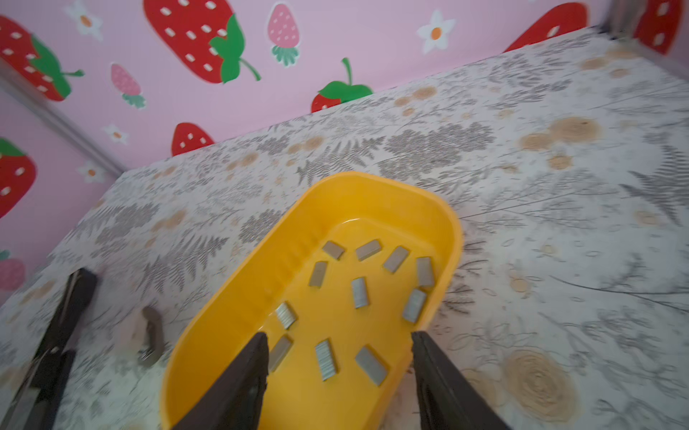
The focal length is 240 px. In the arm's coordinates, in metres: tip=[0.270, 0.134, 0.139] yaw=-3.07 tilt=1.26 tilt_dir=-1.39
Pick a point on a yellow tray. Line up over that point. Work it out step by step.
Yellow tray: at (223, 297)
Spot straight below the gripper: (395, 401)
Error right in the image ~ -0.135 m
Error up in the image ~ 0.073 m
Image right, in the arm's axes = (cos(yaw), sin(yaw)) = (cos(-3.07), sin(-3.07)) = (-0.997, -0.072)
Image up, in the arm's axes = (-sin(yaw), cos(yaw)) = (0.072, -0.997)
Move = error right * image right + error up * image up = -0.135 * (-0.997, -0.072) + 0.073 * (0.072, -0.997) = (0.140, -0.063) m
Target = tip + move = (0.270, 0.134) + (0.140, -0.063) = (0.410, 0.071) m
Length of the move = sqrt(0.140**2 + (-0.063)**2) = 0.154 m
Lined up to begin with (within 0.02 m)? 0.154 >= 0.02, so no
